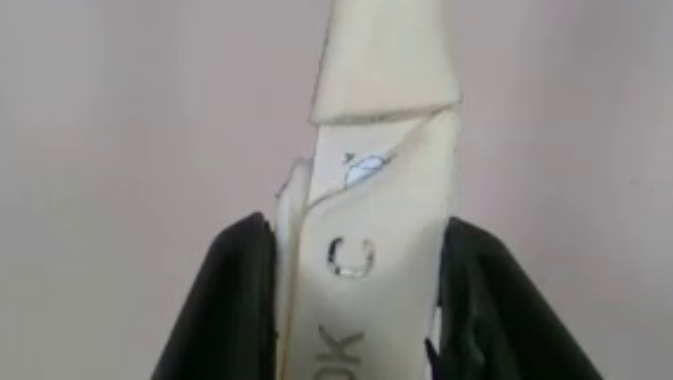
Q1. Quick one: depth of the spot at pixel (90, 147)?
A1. 24.5 centimeters

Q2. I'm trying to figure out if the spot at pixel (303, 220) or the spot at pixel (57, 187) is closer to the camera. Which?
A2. The spot at pixel (303, 220)

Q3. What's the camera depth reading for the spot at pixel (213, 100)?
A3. 24.8 centimeters

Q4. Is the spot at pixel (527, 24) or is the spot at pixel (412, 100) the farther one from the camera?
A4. The spot at pixel (527, 24)

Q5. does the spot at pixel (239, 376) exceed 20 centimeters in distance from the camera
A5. No

